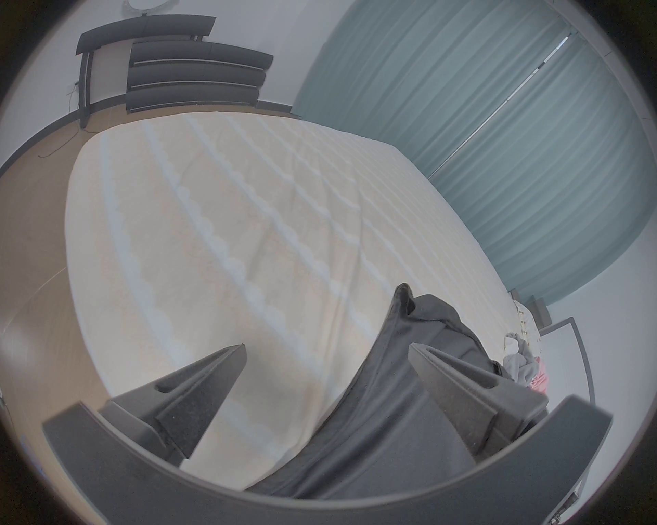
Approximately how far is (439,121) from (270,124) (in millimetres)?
1411

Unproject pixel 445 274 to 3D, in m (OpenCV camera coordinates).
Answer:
(0.282, 0.029, 0.378)

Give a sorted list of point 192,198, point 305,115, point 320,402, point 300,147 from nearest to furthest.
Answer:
point 320,402 < point 192,198 < point 300,147 < point 305,115

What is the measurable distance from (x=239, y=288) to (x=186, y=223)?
8.6 cm

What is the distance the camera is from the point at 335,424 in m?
0.11

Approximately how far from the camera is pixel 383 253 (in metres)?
0.28

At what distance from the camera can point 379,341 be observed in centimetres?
18.6

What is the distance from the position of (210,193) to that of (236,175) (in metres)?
0.05

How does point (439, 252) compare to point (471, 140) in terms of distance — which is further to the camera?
point (471, 140)

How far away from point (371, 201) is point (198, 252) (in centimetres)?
32.4

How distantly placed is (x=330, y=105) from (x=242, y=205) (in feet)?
6.29

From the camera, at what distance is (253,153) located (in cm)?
24.6

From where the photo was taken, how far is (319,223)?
0.775ft

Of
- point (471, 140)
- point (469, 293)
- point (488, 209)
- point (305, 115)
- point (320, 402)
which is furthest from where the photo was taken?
point (305, 115)

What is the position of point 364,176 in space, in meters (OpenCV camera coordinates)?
(0.093, -0.217, 0.416)

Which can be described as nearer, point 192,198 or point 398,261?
point 192,198

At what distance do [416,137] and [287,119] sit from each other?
1282mm

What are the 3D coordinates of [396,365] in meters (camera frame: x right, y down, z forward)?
(0.078, 0.119, 0.178)

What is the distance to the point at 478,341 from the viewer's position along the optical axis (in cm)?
31.0

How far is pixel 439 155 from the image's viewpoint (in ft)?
3.69

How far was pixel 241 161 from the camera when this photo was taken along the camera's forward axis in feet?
0.73

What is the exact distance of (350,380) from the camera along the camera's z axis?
0.15 metres

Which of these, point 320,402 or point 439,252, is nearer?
point 320,402
